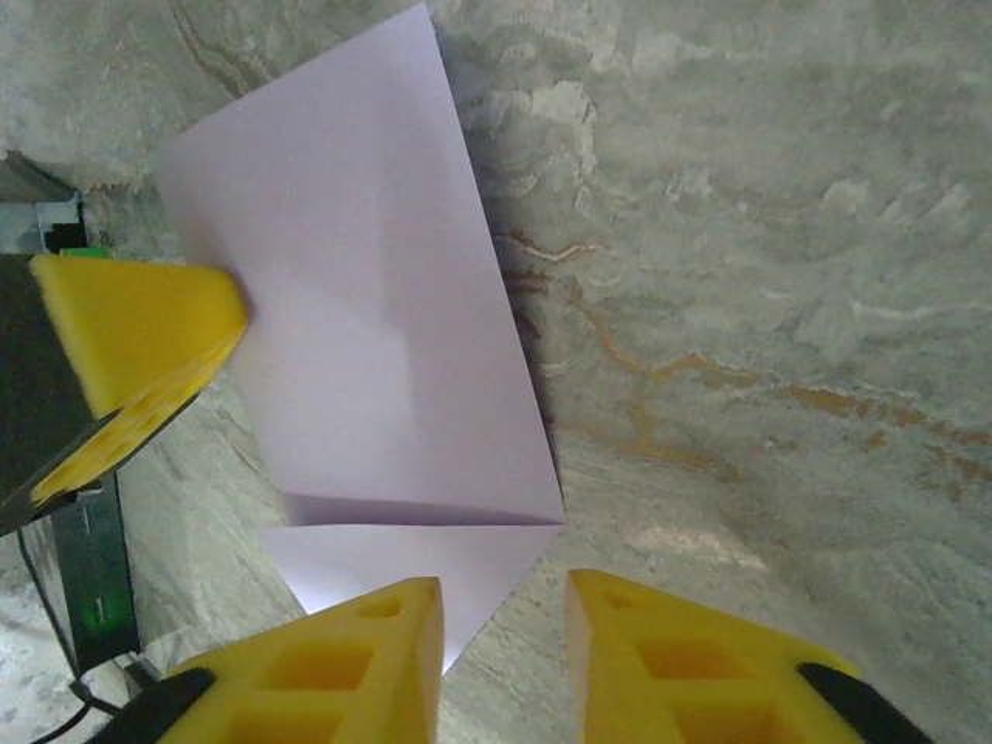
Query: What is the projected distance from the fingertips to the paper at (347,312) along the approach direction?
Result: 6.2 cm
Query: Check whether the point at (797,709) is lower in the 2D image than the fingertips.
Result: yes
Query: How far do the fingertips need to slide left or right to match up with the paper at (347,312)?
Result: left: 3.5 cm
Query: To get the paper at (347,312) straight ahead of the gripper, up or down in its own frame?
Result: up
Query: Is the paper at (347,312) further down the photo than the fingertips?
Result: no
